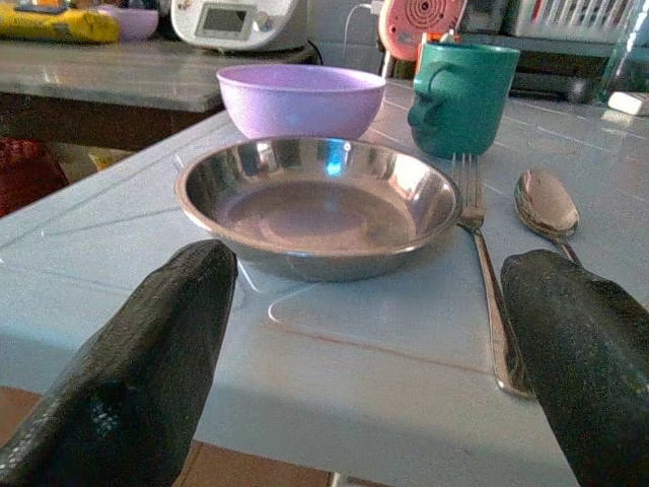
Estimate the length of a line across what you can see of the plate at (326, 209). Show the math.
Actual size ≈ 13.7 cm
Edges: (181, 207), (458, 212)
Size in pixels = sqrt((458 - 181)^2 + (212 - 207)^2) = 277 px
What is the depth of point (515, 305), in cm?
9.5
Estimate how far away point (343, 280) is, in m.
0.195
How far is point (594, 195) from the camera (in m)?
0.331
